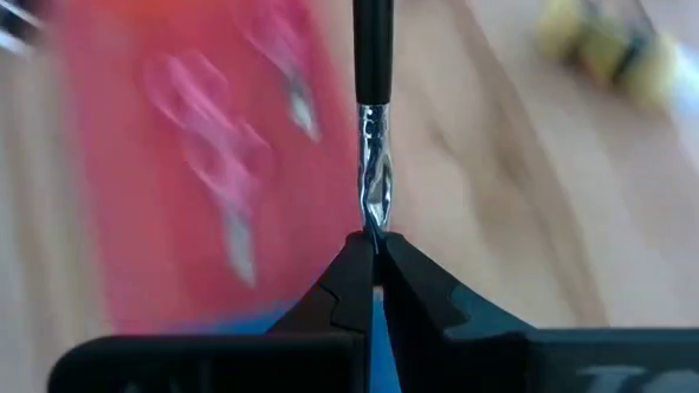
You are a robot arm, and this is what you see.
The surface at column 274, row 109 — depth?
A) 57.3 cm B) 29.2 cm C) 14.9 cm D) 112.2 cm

B) 29.2 cm

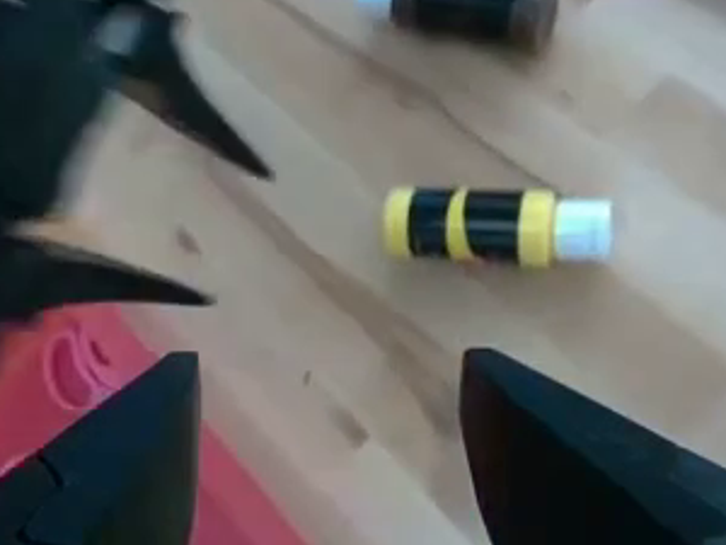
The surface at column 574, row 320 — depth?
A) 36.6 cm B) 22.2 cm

A) 36.6 cm

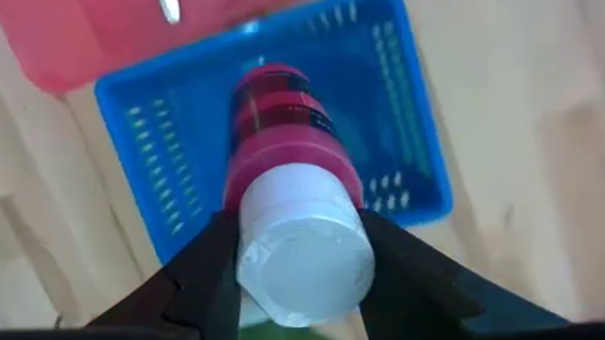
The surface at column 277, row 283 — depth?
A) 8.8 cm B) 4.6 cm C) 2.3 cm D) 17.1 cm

A) 8.8 cm

